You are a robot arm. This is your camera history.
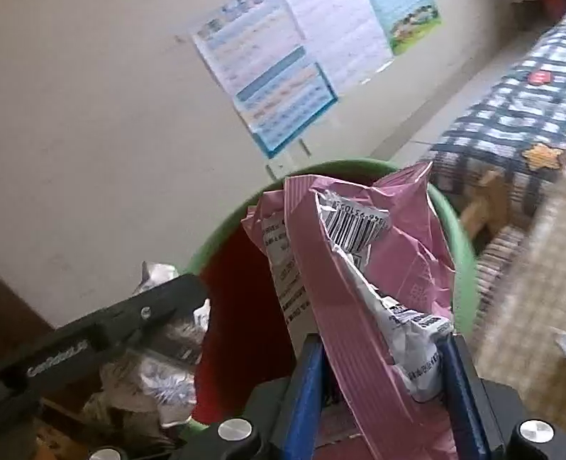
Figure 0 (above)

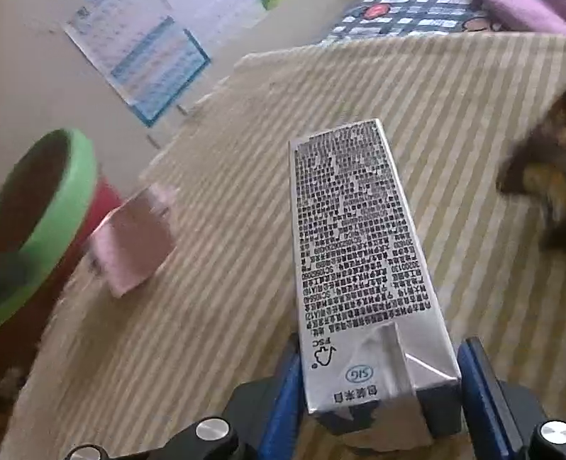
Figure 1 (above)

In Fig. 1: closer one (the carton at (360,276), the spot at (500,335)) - the carton at (360,276)
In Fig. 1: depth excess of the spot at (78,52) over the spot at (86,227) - 104 cm
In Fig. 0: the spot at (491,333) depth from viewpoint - 24 cm
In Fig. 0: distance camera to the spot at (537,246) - 26 cm
